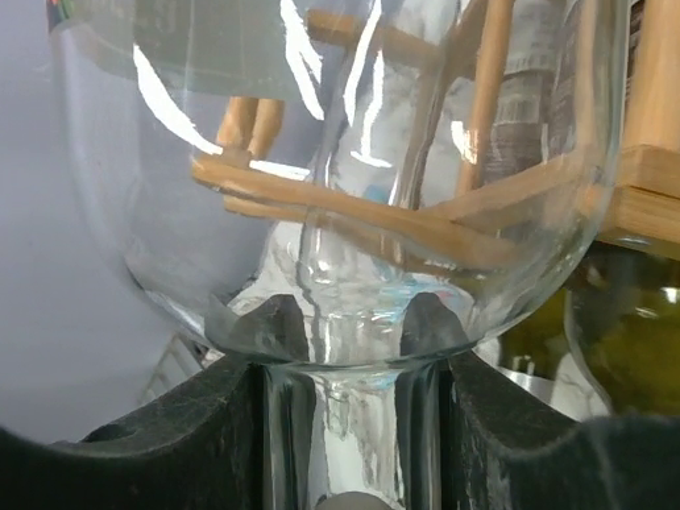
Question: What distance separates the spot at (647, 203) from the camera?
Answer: ~10.7 cm

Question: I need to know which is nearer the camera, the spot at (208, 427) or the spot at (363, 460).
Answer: the spot at (208, 427)

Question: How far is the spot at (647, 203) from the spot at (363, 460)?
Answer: ~7.3 cm

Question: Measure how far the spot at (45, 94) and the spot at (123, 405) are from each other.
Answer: ~33.2 cm

